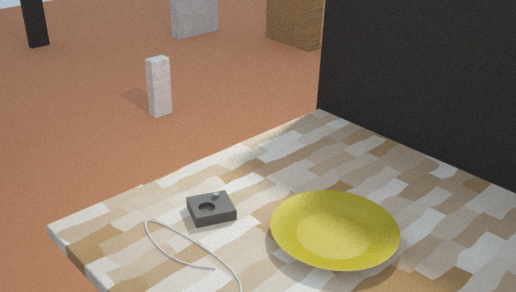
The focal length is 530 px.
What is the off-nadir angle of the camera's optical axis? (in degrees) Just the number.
61
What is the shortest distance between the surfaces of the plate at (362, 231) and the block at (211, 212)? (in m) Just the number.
0.069
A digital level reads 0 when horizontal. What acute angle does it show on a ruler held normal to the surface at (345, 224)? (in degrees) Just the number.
90
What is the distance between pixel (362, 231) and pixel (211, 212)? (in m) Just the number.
0.290
